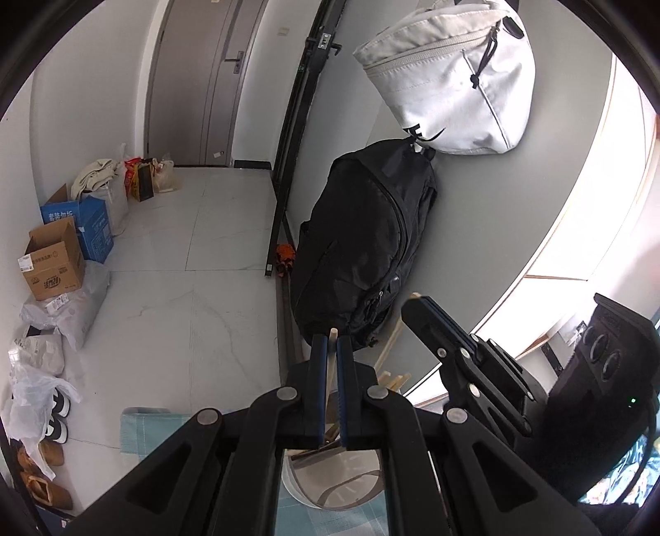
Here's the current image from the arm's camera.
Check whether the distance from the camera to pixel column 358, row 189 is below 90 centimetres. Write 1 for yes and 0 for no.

1

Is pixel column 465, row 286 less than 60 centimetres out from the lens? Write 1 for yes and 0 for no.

1

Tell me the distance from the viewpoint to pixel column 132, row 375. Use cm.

Approximately 61.0 centimetres.

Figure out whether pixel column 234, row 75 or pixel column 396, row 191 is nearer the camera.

Pixel column 396, row 191.

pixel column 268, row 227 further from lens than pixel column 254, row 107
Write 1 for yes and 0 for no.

0

